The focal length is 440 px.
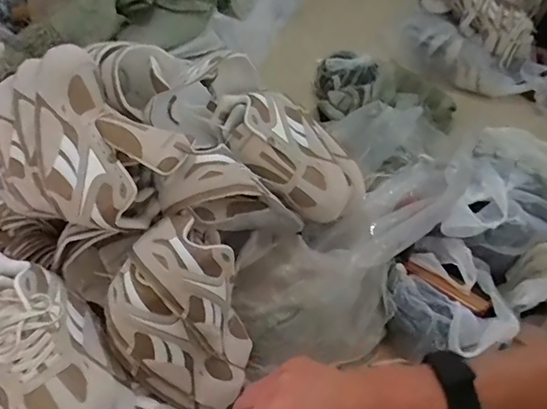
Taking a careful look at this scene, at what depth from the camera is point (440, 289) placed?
77.6 cm

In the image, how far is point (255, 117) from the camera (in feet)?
2.353

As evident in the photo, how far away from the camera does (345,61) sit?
48.52 inches

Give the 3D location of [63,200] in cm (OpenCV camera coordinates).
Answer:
(-27.3, -0.5, 57.9)

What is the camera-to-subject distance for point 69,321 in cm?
57.3

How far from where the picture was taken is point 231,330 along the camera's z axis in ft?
2.185

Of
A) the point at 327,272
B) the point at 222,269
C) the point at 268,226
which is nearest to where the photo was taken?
the point at 222,269

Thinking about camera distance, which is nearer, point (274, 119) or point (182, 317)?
point (182, 317)

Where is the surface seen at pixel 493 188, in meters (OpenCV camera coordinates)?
(0.403, -0.029, 0.816)

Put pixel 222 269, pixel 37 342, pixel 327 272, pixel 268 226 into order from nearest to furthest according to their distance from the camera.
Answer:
pixel 37 342, pixel 222 269, pixel 327 272, pixel 268 226

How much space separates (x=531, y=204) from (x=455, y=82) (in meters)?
0.743

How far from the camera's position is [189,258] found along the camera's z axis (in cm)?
57.7

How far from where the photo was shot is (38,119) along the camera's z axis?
57.2 cm

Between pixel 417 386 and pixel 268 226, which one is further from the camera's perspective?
pixel 268 226

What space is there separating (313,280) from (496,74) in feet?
3.601

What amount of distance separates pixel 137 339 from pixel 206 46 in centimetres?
108.7

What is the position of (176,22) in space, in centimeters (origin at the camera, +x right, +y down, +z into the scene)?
(-29.1, -54.7, 133.4)

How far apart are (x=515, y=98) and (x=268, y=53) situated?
0.888m

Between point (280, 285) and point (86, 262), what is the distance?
30.8 centimetres

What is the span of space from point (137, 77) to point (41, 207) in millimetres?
303

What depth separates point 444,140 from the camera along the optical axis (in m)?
0.979

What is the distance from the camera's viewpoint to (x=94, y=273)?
0.693m
